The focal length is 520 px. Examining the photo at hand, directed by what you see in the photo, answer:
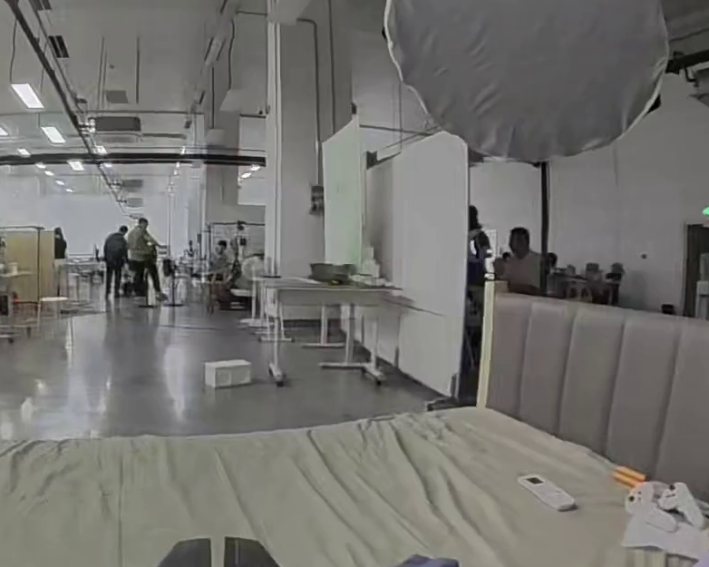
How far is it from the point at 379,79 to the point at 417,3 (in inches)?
264.30

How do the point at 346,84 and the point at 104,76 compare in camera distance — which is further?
the point at 104,76

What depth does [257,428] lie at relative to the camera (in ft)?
9.045

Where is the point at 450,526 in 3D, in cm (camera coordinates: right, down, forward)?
(18.3, 41.1, 83.3)

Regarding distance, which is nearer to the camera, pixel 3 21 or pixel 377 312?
pixel 377 312

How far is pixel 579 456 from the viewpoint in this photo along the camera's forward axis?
1.160 meters

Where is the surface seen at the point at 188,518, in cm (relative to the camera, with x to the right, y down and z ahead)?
(-26.8, 40.1, 78.2)

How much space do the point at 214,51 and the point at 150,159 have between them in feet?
6.609

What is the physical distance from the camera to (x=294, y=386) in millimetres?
3715

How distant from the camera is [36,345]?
462.1cm

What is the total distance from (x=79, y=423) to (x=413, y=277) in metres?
2.555

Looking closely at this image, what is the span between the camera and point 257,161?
8.052 meters

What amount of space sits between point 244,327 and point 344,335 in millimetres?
1509

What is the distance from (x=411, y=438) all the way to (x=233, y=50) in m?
7.577

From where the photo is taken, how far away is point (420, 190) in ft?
12.560

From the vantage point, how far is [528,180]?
937.7cm

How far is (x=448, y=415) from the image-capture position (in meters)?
1.488

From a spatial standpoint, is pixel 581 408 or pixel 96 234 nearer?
pixel 581 408

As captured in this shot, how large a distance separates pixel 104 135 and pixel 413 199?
6.007 meters

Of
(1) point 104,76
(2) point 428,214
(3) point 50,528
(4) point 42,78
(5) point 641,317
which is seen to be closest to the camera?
(3) point 50,528

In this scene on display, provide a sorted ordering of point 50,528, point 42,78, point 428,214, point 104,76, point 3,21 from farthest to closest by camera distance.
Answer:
point 104,76, point 42,78, point 3,21, point 428,214, point 50,528

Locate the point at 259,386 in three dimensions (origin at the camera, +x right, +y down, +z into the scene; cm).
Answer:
(-67.6, 75.3, 365.8)

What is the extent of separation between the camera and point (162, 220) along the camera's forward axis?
7.739 m
